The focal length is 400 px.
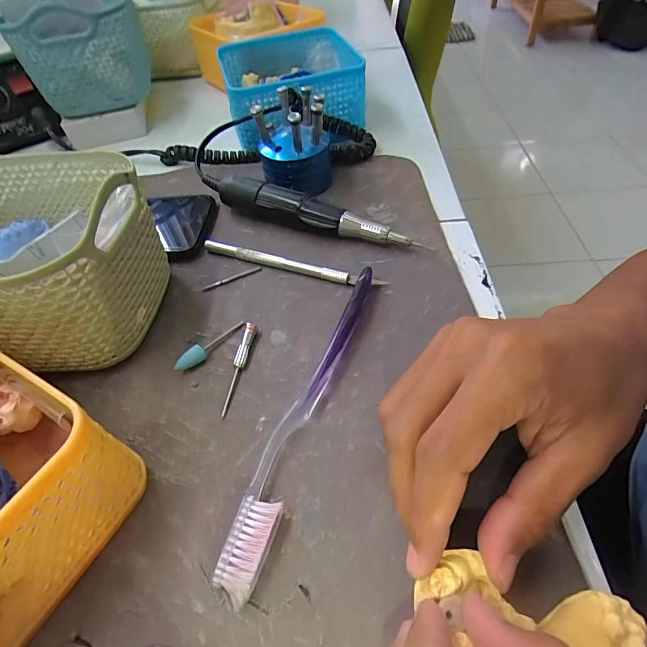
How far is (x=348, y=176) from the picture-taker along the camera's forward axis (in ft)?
1.165

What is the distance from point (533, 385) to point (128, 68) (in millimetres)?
464

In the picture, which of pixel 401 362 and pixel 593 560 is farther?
pixel 401 362

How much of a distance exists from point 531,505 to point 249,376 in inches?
5.89

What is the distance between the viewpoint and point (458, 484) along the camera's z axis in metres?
0.136

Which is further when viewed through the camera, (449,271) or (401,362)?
(449,271)

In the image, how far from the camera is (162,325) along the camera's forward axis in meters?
0.259

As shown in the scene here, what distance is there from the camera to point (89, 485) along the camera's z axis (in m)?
0.156

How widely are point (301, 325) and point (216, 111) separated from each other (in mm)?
396

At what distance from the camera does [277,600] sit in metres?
0.158

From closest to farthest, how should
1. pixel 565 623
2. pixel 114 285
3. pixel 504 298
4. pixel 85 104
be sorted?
pixel 565 623
pixel 114 285
pixel 85 104
pixel 504 298

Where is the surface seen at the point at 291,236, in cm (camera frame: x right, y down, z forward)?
(-2.5, -6.8, 30.9)

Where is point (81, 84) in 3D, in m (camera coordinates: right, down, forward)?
(-0.237, -0.235, 0.388)

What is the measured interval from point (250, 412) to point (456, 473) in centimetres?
11.6

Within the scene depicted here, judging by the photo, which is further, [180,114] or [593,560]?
[180,114]

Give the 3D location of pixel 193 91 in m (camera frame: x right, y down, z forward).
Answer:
(-0.166, -0.297, 0.505)

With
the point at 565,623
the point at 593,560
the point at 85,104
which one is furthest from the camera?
the point at 85,104

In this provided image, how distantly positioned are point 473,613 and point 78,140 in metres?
0.511

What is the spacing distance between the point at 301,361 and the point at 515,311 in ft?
4.822

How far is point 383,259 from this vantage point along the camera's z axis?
281 mm

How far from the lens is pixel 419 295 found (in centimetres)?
25.7

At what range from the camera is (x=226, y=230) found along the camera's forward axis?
0.327 meters

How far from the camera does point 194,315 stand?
0.263 m
